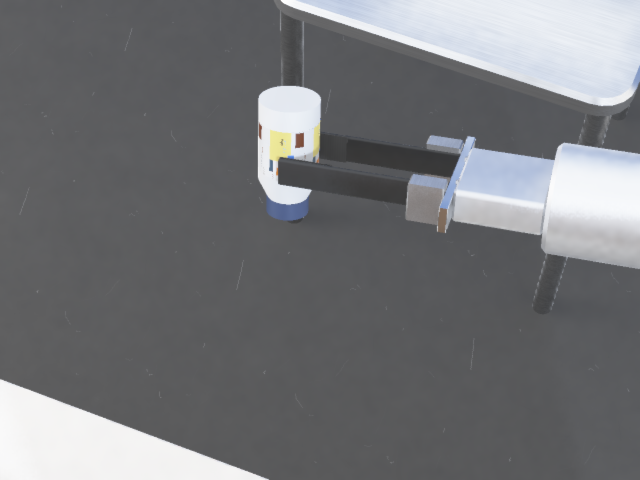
### Which has the larger distance to the camera, the bottle at column 287, row 139 or the spot at pixel column 385, row 232?
the spot at pixel column 385, row 232

### Which has the larger distance to the camera, the spot at pixel column 422, row 284 or the spot at pixel column 587, row 81?
the spot at pixel column 422, row 284

### Which has the larger distance to the camera, the spot at pixel column 127, row 43 or the spot at pixel column 520, row 421?
the spot at pixel column 127, row 43

### How far off is the spot at pixel column 523, row 249 from whoever took this picture?
6.1 ft

### the depth at the spot at pixel column 137, row 394?
5.6 ft

### How far from the bottle at column 287, row 139 is the spot at pixel column 587, row 81?
2.1 ft

### dist the spot at pixel column 137, row 394 to the spot at pixel column 385, row 232?
1.4 ft

